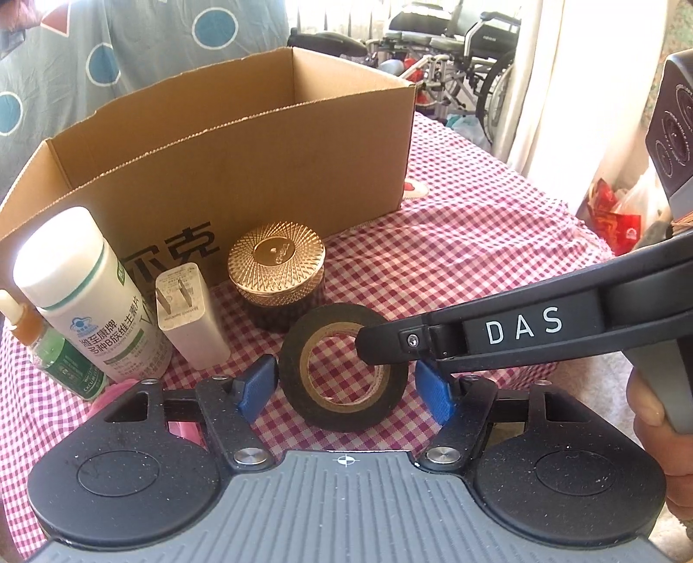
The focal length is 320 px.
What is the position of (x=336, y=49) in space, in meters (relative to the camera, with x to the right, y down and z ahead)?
(-0.036, -0.835, 0.956)

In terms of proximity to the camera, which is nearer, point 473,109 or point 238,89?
point 238,89

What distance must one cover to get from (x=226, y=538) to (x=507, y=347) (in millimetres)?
70

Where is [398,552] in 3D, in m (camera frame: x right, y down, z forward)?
(0.008, 0.042, 0.037)

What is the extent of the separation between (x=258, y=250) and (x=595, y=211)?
3.729 feet

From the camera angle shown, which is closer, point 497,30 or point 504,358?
point 504,358

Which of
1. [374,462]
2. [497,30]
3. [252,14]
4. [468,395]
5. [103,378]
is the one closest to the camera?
[374,462]

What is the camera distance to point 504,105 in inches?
39.11

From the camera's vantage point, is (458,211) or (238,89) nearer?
(458,211)

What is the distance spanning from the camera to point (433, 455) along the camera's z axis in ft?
0.204

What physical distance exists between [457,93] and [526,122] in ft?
0.960

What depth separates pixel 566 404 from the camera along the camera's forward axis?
0.074 metres

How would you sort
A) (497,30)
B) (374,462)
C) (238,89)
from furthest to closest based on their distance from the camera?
(497,30)
(238,89)
(374,462)

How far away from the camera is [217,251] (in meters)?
0.193

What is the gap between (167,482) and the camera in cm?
4.7

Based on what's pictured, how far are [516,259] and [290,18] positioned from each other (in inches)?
62.44

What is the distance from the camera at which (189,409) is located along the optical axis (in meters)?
0.086

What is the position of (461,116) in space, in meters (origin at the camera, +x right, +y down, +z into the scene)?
(0.453, -0.650, 1.113)

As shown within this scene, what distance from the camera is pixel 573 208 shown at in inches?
35.88

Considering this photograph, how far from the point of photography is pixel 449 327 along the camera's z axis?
0.271ft

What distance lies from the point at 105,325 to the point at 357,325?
0.393 feet

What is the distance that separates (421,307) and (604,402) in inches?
6.73

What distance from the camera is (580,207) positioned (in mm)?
887
